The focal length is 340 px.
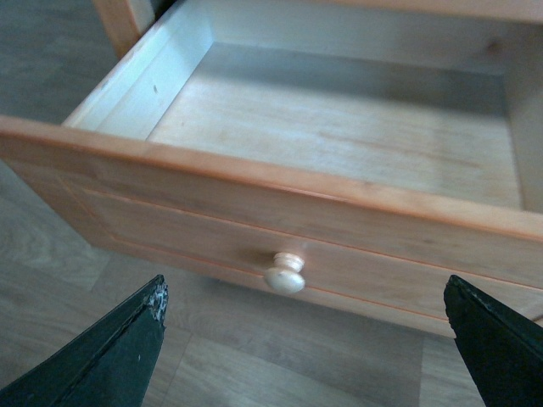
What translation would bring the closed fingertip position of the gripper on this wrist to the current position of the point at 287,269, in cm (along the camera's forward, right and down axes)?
(9.8, 0.1, 1.4)

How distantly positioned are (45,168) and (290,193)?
6.14 inches

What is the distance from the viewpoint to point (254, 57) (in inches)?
15.43

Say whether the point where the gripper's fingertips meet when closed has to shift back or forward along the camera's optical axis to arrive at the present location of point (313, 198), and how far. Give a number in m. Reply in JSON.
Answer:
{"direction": "forward", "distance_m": 0.054}

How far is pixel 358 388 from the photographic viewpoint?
18.20 inches

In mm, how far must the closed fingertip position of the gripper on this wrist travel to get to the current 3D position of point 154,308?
41

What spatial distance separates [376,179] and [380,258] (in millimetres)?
125

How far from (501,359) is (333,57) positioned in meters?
0.372

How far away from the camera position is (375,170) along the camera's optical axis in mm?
295

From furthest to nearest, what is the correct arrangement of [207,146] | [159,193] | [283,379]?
[283,379] → [207,146] → [159,193]

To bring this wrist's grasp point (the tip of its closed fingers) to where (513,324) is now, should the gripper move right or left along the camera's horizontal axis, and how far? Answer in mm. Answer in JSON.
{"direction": "right", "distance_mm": 47}

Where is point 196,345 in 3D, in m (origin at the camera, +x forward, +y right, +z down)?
(0.507, -0.114, 0.208)

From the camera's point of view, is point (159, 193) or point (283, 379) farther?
point (283, 379)

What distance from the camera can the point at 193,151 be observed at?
0.558ft

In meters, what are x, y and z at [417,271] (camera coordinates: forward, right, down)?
(0.180, 0.078, 0.034)

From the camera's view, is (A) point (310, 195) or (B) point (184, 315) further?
(B) point (184, 315)

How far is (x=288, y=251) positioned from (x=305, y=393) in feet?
1.155

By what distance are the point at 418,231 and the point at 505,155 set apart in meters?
0.209

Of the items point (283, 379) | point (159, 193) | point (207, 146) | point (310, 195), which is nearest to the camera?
point (310, 195)

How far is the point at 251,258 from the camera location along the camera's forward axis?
224mm

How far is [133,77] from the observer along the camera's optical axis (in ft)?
0.932

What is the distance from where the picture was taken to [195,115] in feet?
1.122

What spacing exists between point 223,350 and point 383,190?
1.412 ft

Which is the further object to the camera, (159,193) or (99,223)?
(99,223)

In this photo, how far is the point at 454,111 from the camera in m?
0.330

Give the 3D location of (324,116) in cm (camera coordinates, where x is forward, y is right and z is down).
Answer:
(33.4, 5.2, -9.0)

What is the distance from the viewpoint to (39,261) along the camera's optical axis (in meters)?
0.598
